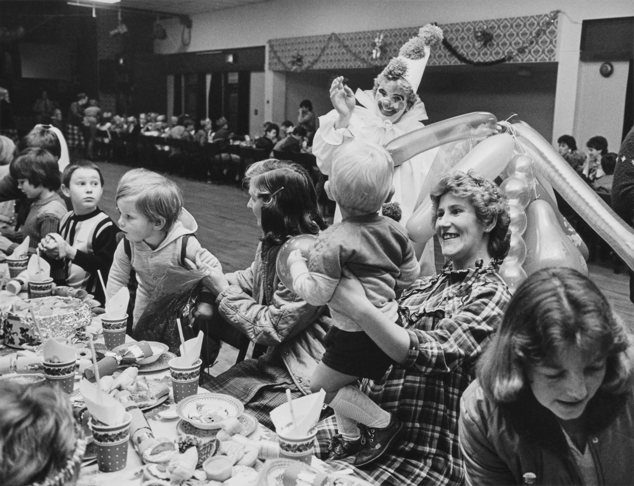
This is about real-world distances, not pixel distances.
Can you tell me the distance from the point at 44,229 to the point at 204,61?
375cm

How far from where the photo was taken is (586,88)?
7.05 metres

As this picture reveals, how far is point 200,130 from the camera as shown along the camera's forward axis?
6.87m

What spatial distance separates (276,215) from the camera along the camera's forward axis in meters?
2.03

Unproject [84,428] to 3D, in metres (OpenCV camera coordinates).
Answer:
(-0.53, 0.43, 1.39)

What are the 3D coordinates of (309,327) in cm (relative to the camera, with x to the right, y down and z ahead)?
(-3, 28, 202)

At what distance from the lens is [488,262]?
1.63 metres

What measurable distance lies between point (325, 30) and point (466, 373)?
6.00 metres

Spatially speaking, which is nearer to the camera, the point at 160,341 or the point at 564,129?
the point at 160,341

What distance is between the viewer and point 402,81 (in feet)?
9.40

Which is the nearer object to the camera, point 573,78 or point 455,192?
point 455,192

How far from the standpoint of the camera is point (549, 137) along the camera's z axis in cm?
745

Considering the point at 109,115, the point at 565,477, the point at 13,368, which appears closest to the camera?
the point at 565,477

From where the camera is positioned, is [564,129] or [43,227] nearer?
[43,227]

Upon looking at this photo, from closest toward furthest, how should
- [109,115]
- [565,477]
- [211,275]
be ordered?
1. [565,477]
2. [211,275]
3. [109,115]

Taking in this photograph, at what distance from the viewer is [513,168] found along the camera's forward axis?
238 cm

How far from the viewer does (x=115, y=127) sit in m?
6.47

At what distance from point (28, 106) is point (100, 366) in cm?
533

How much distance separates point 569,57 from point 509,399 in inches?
278

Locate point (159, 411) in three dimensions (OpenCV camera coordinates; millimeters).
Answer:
(-384, 410, 1471)

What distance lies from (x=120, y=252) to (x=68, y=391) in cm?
94

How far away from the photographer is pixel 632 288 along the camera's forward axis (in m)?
2.44

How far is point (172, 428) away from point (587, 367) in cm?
91
